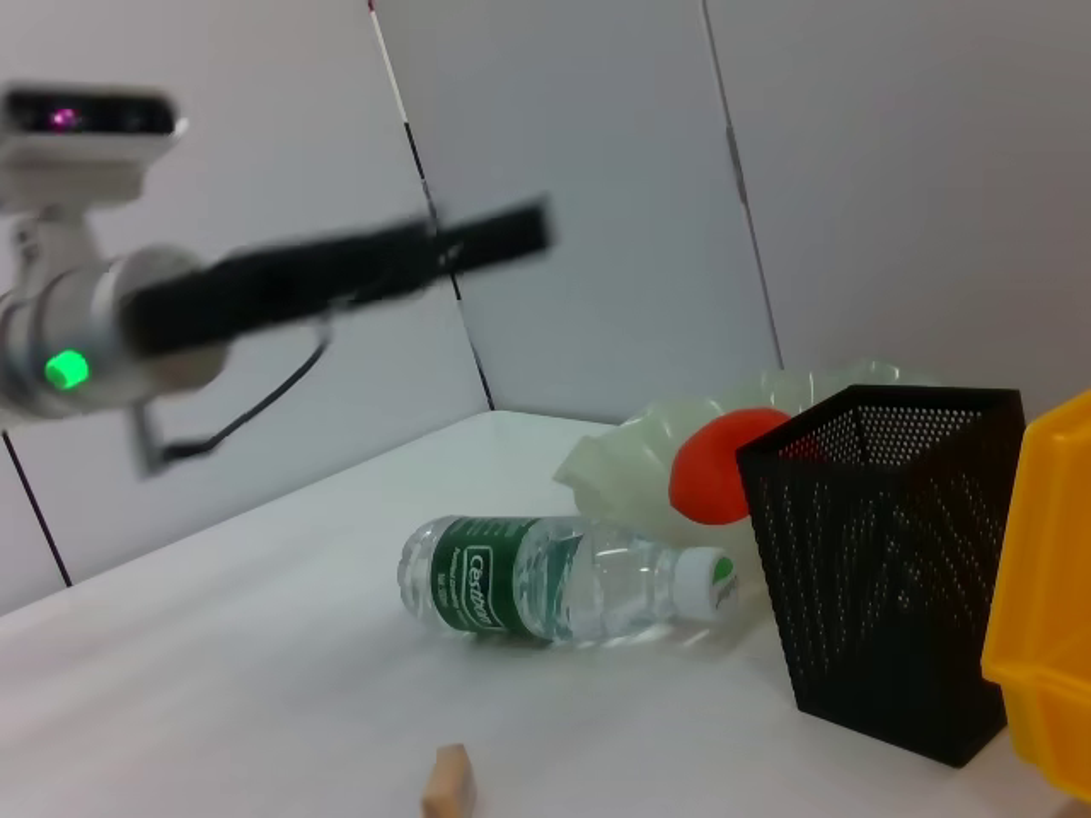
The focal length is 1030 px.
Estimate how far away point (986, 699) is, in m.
0.35
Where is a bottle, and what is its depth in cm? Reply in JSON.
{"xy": [551, 578], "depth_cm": 48.3}
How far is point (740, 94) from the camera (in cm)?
62.1
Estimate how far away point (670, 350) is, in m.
0.77
